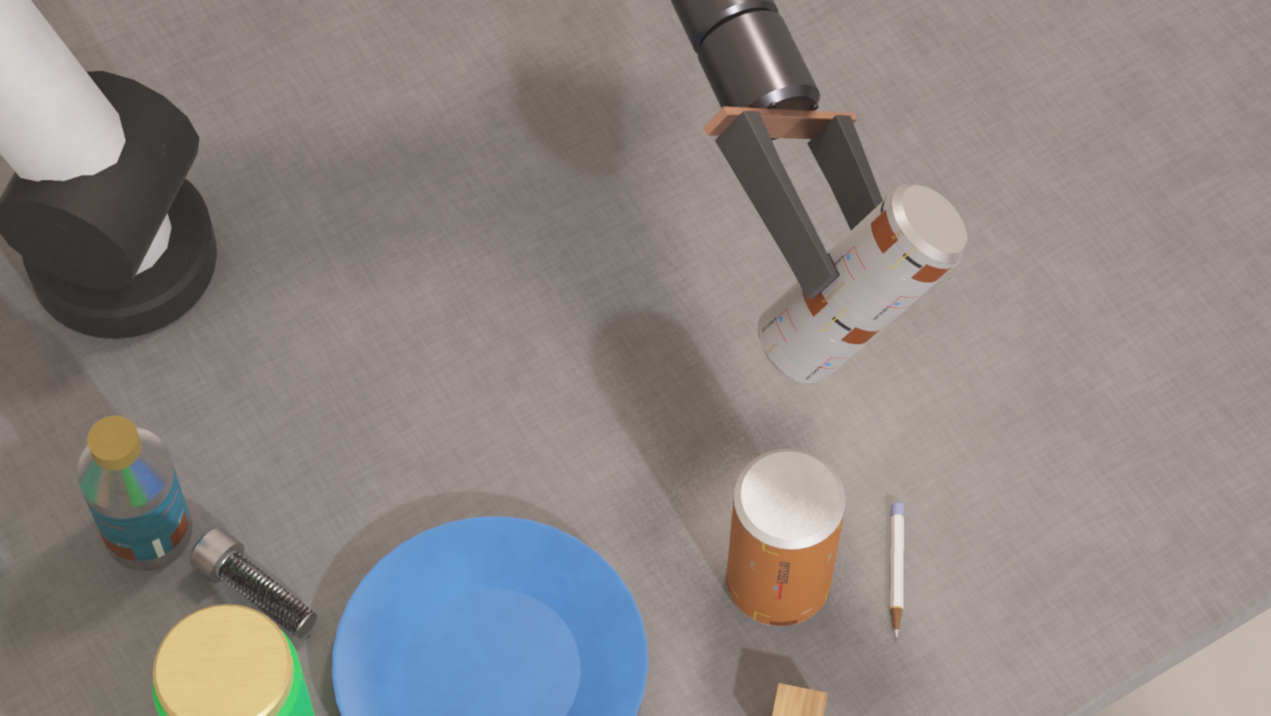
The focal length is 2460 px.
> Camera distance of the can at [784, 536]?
About 1.43m
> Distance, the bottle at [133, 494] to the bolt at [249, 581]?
About 0.10m
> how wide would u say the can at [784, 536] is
About 0.06m
